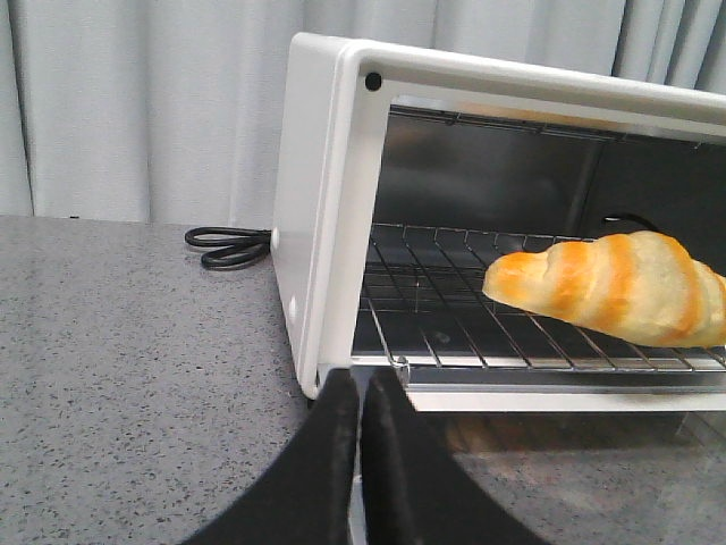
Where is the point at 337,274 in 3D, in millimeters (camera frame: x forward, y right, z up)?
(271, -13, -12)

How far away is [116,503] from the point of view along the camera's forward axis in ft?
0.818

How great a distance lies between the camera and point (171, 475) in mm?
269

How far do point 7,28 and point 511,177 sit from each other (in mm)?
469

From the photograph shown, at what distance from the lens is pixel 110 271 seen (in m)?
0.464

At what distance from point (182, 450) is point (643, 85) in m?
0.289

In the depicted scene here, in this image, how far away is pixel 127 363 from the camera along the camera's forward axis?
0.347 meters

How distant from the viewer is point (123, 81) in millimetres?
529

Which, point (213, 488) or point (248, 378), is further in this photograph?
point (248, 378)

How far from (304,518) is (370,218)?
207mm

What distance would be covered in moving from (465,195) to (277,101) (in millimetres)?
213

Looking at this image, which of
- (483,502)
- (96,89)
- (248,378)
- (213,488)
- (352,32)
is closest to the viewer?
(483,502)

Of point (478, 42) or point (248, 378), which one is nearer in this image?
point (248, 378)

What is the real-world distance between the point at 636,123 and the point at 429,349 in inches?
6.23

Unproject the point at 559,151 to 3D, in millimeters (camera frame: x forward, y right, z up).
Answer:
(529, 185, 93)

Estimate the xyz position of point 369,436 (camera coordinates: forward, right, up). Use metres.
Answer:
(0.091, 0.001, -0.030)

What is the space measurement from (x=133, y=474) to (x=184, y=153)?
38.3cm

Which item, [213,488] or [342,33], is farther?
[342,33]

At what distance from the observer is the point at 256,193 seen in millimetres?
602

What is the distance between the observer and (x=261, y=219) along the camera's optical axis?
2.020 feet

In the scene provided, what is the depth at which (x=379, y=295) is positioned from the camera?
407 mm

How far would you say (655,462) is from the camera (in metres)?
0.323

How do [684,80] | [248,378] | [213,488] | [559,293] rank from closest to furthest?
[213,488]
[559,293]
[248,378]
[684,80]
